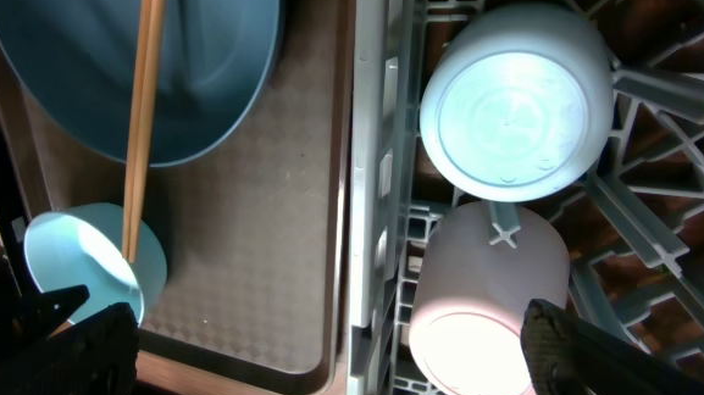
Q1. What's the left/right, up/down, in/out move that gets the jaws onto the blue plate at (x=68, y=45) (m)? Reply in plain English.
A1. Head 0.179 meters left, 0.049 meters up and 0.221 meters forward.

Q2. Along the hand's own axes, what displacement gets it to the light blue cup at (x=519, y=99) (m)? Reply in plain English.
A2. 0.061 meters right, 0.046 meters up and 0.051 meters forward, relative to the hand.

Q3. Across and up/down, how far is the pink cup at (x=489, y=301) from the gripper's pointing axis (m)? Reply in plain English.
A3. In the tool frame, pointing the fingers straight at the pink cup at (x=489, y=301) calls for a shift of 0.066 meters right and 0.034 meters down.

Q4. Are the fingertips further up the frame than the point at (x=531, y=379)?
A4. Yes.

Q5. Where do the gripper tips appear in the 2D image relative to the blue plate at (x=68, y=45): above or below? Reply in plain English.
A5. In the 2D image, the gripper tips are below the blue plate at (x=68, y=45).

